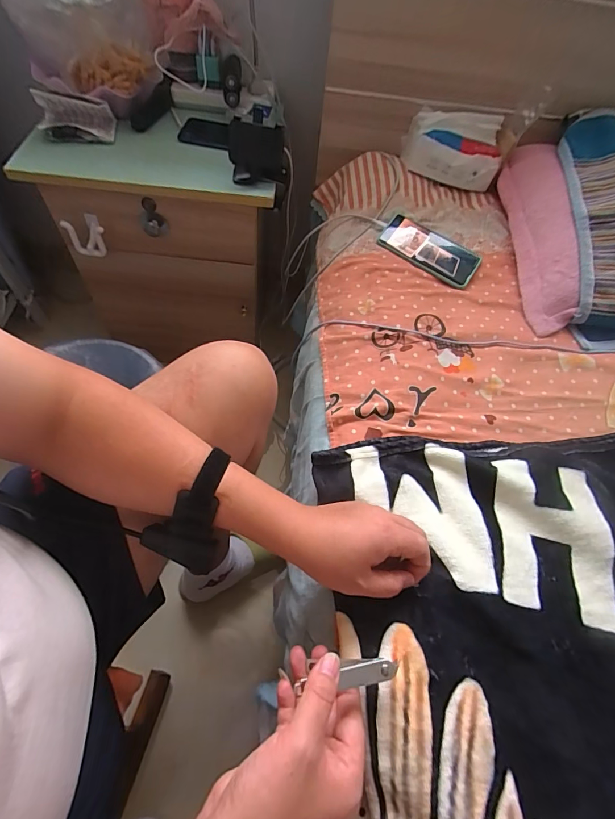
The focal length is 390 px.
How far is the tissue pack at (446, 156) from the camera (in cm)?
71.5
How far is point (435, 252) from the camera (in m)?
0.663
